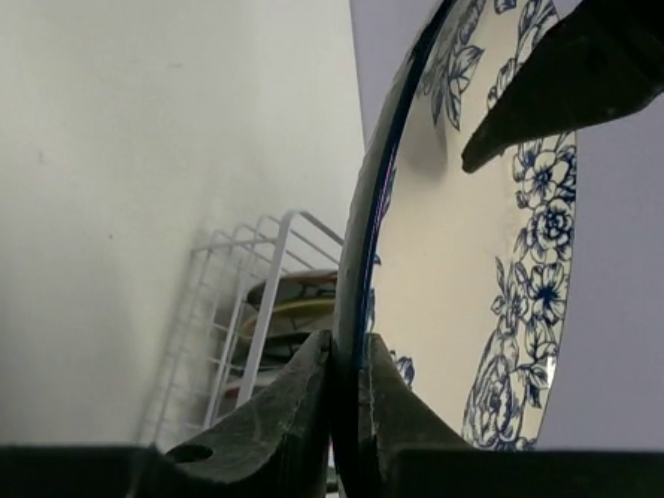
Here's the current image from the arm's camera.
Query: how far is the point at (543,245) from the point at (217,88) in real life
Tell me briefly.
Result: It comes to 39.1 cm.
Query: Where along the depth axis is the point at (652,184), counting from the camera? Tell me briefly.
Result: Maybe 62.9 cm.
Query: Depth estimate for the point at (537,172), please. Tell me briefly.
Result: I'd say 24.6 cm.
